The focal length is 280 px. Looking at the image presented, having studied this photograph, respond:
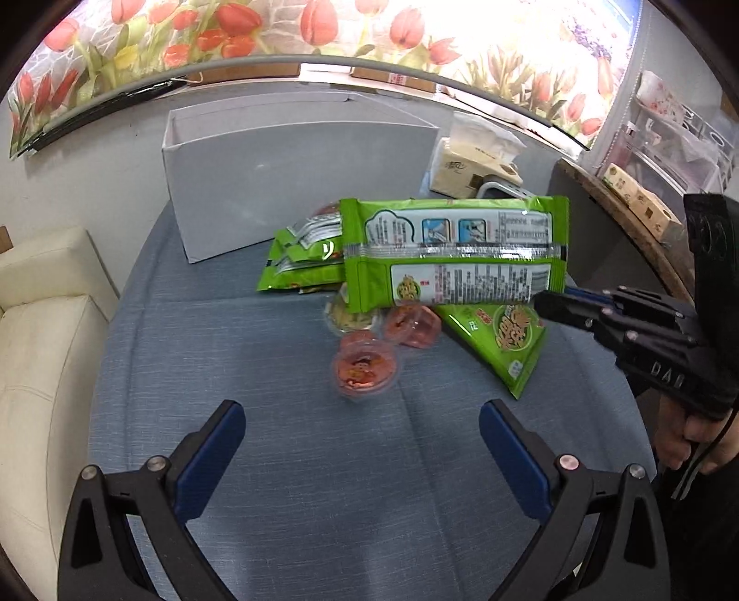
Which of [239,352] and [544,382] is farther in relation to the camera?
[544,382]

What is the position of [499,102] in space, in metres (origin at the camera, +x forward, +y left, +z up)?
(0.401, -0.274, 0.439)

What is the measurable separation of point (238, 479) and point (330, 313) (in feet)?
0.47

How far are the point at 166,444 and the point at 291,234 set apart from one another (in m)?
0.19

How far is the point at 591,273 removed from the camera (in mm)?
1030

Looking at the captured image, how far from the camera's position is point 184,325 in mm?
196

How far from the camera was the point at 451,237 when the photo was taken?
159 mm

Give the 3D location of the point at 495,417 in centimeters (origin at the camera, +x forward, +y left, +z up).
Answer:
(9.5, -4.9, -3.7)

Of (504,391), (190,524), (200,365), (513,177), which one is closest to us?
(190,524)

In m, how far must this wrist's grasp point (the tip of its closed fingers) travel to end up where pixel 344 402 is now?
0.06

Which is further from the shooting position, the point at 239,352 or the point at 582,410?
the point at 582,410

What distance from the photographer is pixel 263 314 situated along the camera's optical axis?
0.714ft

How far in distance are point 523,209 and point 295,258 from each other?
0.16 metres

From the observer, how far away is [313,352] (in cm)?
20.6

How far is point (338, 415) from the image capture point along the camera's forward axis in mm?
181

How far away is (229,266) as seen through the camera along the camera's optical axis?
0.793 feet

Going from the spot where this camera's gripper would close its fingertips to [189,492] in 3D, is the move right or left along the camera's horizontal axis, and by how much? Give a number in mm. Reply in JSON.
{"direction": "left", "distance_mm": 51}

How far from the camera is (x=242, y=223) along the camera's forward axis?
9.35 inches

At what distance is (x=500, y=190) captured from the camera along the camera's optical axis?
0.33 metres

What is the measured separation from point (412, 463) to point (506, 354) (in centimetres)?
11.7

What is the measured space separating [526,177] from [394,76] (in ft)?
1.40

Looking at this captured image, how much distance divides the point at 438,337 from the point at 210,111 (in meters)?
0.40

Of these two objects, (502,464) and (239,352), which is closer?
(502,464)

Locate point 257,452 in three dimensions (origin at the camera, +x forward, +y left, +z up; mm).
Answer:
(156, 67, -83)

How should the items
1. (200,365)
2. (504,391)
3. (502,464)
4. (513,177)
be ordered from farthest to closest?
(513,177), (504,391), (200,365), (502,464)

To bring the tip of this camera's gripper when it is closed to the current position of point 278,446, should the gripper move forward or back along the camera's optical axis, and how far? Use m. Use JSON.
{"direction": "forward", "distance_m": 0.030}

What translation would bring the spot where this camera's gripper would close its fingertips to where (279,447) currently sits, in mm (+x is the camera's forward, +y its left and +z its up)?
(30, 54, -46)
